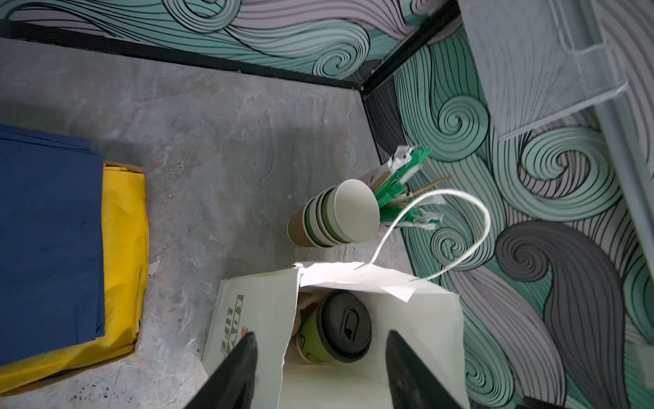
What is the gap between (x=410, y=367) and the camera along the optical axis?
0.07 metres

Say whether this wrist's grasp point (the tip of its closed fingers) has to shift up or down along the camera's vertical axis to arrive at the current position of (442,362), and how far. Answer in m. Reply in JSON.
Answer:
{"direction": "down", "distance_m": 0.108}

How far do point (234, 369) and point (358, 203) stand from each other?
0.28m

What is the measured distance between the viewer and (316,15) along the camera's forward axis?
457 millimetres

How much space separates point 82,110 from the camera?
1.036ft

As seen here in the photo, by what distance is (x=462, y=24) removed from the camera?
1.699 ft

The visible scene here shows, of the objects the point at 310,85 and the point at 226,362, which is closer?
the point at 226,362

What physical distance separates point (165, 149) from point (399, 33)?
585mm

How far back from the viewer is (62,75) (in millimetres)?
313

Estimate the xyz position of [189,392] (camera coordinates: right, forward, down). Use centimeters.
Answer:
(-18.3, 31.6, 23.6)

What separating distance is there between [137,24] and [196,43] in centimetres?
8.7

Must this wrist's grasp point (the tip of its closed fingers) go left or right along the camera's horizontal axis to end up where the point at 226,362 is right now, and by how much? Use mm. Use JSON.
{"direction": "left", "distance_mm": 30}

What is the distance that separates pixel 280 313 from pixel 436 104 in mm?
623

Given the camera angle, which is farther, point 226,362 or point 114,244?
point 114,244

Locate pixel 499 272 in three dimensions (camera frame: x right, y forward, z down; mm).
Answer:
(428, 554, 141)

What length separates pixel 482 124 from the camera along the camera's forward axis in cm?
52.4

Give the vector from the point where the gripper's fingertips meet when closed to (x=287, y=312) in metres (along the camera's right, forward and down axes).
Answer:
(-0.025, 0.072, 0.018)

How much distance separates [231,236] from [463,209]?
0.56m

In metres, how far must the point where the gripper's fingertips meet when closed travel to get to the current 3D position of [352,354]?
0.25

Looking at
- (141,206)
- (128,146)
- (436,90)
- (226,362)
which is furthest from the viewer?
(436,90)

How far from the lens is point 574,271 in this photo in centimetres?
45.2

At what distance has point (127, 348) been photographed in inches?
10.39

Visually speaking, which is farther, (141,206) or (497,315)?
(497,315)

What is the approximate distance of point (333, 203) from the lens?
30.8 centimetres

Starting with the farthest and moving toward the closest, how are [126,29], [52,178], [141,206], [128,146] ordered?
[126,29], [128,146], [141,206], [52,178]

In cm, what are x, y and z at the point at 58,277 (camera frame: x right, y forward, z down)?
(-28.3, 24.4, 6.7)

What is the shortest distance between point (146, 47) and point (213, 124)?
15.9 cm
